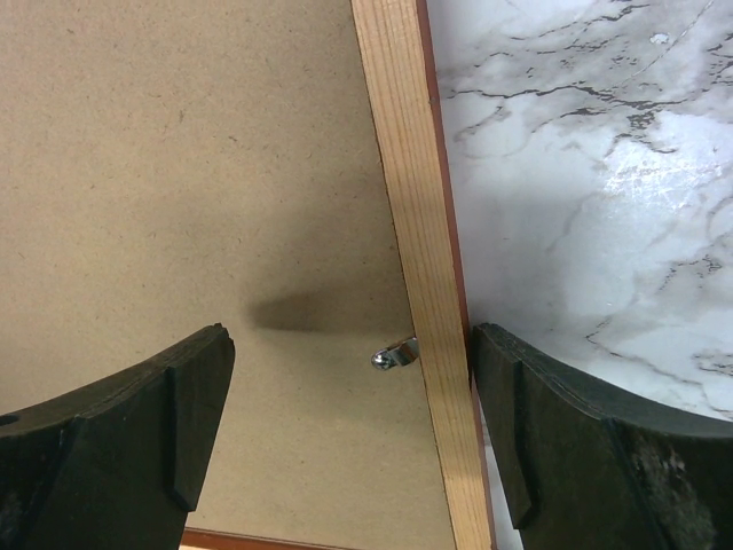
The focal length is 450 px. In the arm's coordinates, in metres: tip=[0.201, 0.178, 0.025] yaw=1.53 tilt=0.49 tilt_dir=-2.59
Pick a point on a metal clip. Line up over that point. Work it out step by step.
Metal clip: at (401, 354)
Spot straight below the gripper: (358, 324)
Offset right in the image ≈ 0.016 m
Offset up in the image ≈ -0.009 m
Image right, in the arm's axes = (cos(yaw), sin(yaw)) = (cos(1.53), sin(1.53)) = (0.041, 0.999)
Image up, in the arm's axes = (-sin(yaw), cos(yaw)) = (-0.999, 0.041)
Move = offset right × image right + offset up × image up = 0.016 × (0.041, 0.999) + (-0.009) × (-0.999, 0.041) = (0.010, 0.016) m
Goal = tip + move = (0.201, 0.178) + (0.010, 0.016) = (0.211, 0.194) m
Length of the move = √(0.010² + 0.016²) = 0.019 m
Lined up already (within 0.02 m)? 0.019 < 0.02, so yes
